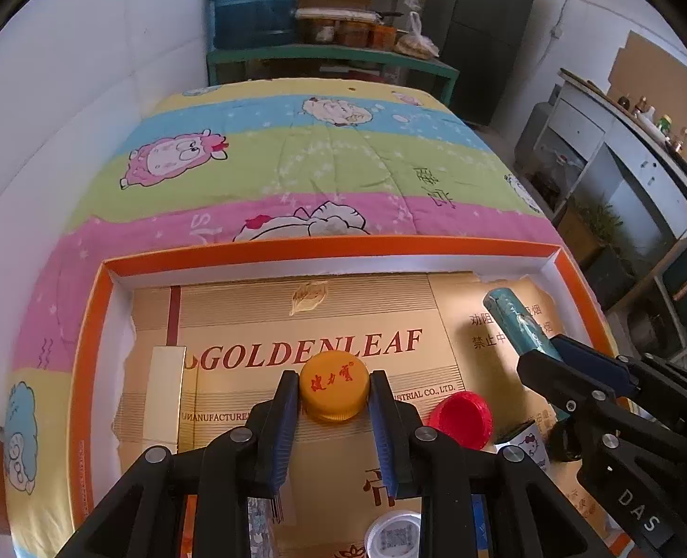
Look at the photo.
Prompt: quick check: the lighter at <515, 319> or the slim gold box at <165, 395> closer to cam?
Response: The slim gold box, it seems.

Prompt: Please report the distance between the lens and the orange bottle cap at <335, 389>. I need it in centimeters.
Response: About 11.1 centimeters.

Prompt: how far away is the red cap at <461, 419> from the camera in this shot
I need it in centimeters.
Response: It's 11.5 centimeters away.

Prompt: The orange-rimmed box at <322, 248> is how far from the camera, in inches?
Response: Roughly 5.6 inches.

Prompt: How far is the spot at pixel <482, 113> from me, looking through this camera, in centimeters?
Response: It's about 175.3 centimeters away.

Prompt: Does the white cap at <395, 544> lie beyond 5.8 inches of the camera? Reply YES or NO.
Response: NO

